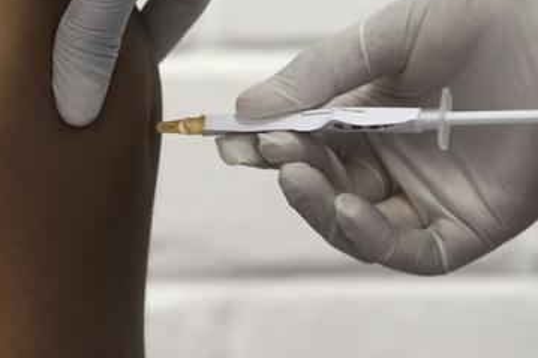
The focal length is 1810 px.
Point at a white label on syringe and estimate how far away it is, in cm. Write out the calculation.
Position in the image: (318, 120)
Opposite edges: (206, 126), (418, 114)
Apparent span = sqrt((418 - 206)**2 + (126 - 114)**2) = 212 px
True span ~ 7.4 cm
Depth = focal length * true span / apparent span = 1810 * 7.4 / 212 = 63.2 cm
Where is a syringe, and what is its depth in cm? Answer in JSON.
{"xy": [367, 122], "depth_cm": 62.4}
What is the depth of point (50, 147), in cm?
58.0
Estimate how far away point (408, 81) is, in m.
0.708
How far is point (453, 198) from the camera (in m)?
0.706
